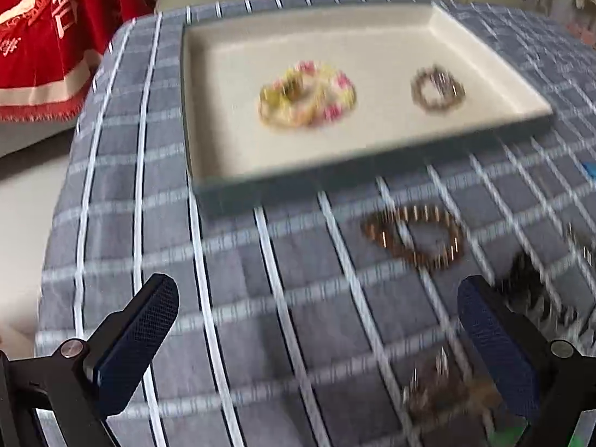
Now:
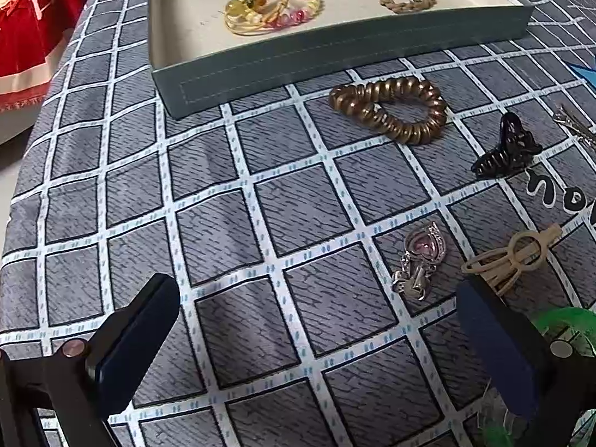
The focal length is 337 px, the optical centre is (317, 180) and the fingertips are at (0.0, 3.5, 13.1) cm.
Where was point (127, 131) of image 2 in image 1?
[161, 225]
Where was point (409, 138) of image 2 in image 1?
[429, 263]
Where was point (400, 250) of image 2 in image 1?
[410, 373]
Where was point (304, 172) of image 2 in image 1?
[333, 294]
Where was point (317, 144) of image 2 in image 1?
[345, 264]
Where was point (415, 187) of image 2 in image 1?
[428, 313]
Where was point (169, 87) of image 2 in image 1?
[208, 198]
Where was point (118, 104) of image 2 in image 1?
[149, 190]
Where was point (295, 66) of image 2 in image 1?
[327, 177]
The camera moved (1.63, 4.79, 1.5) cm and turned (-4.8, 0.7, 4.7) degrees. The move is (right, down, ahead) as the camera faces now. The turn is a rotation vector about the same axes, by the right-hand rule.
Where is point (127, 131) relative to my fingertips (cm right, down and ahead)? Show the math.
In image 1: (161, 225)
Lens distortion: too large to triangulate
Depth ≈ 17.5 cm
Right of the camera ≈ -11.2 cm
Down from the camera ≈ -2.9 cm
From the fingertips = (right, down, depth) - fingertips = (-11.2, -2.9, 17.5) - (0.0, 3.5, 13.1) = (-11.2, -6.4, 4.4) cm
Between the fingers? no
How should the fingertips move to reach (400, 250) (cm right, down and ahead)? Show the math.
In image 1: (410, 373)
Lens distortion: too large to triangulate
Depth ≈ 13.4 cm
Right of the camera ≈ 3.4 cm
Down from the camera ≈ 2.9 cm
From the fingertips = (right, down, depth) - fingertips = (3.4, 2.9, 13.4) - (0.0, 3.5, 13.1) = (3.4, -0.6, 0.3) cm
Between the fingers? maybe
